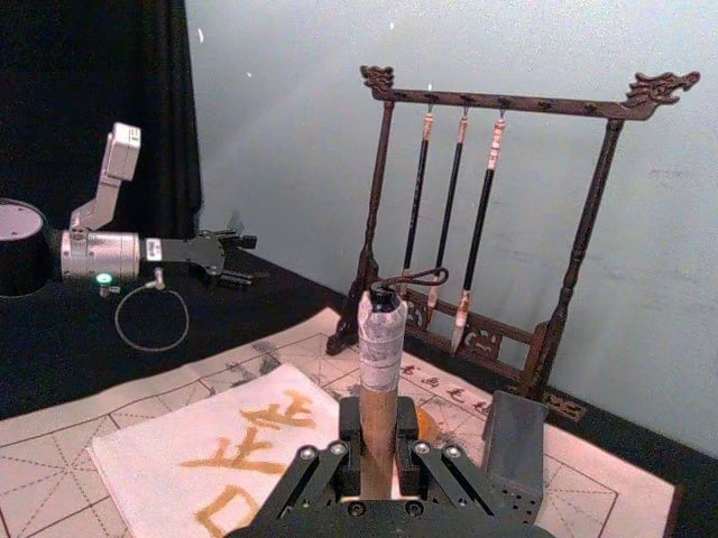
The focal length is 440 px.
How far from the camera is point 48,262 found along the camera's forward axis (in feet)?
1.510

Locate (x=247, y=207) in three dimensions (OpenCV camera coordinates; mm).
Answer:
(-241, -136, 977)

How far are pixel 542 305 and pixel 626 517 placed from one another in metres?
0.259

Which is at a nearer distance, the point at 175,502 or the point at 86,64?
the point at 175,502

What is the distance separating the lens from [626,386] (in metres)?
0.529

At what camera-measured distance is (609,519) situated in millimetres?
382

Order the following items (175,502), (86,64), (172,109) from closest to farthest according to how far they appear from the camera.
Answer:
1. (175,502)
2. (86,64)
3. (172,109)

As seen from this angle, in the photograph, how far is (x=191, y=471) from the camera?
387 millimetres

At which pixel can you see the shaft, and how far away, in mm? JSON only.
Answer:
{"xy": [379, 360], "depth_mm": 129}

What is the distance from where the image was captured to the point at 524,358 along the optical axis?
611 millimetres

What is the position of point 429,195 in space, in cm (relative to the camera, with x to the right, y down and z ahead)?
(10.9, -11.1, 66.5)

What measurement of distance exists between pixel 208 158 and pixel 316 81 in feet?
1.313

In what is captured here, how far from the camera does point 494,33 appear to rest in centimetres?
55.6

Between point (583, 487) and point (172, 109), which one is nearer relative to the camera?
point (583, 487)

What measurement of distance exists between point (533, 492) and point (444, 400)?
211 mm

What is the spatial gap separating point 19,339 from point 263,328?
12.31 inches

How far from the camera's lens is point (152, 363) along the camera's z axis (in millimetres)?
540

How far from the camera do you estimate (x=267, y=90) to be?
86.1 centimetres
